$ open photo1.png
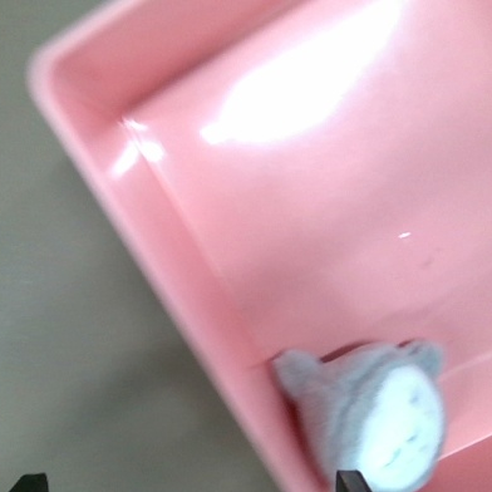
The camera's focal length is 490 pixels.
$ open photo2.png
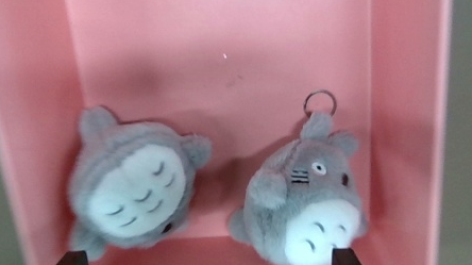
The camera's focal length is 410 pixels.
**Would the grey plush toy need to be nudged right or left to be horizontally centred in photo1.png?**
left

